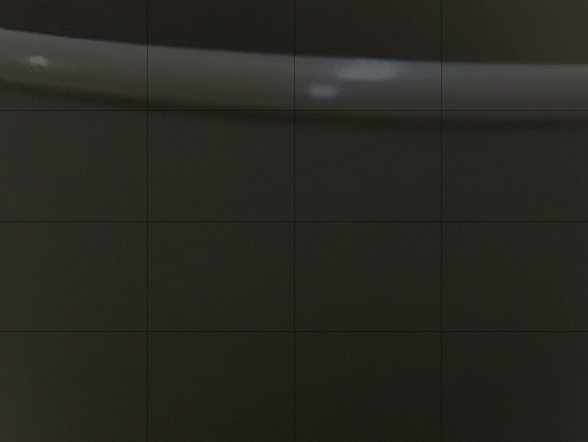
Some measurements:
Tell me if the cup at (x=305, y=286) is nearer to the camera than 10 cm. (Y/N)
Y
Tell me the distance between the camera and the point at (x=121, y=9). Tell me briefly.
9.8 cm, roughly.
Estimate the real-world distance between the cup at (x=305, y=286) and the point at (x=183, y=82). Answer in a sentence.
It comes to 1.5 cm.
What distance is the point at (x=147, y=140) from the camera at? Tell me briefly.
Roughly 4.4 cm from the viewpoint.
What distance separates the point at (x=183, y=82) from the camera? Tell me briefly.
Close to 4.3 cm.
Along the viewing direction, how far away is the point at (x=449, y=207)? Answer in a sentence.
Its depth is about 4.7 cm.
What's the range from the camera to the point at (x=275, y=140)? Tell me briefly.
About 4.4 cm from the camera.
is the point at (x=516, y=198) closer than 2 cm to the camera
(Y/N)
N
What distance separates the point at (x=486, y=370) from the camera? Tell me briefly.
5.5 cm, roughly.
